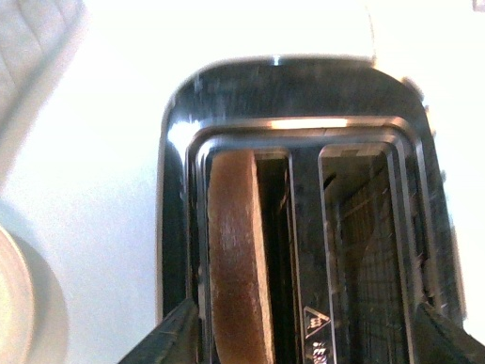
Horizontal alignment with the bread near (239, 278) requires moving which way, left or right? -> left
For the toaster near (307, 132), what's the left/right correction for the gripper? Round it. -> 0.01 meters to the right
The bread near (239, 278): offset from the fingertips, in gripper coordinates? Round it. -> 0.02 meters to the left; 0.02 meters down; 0.04 meters forward
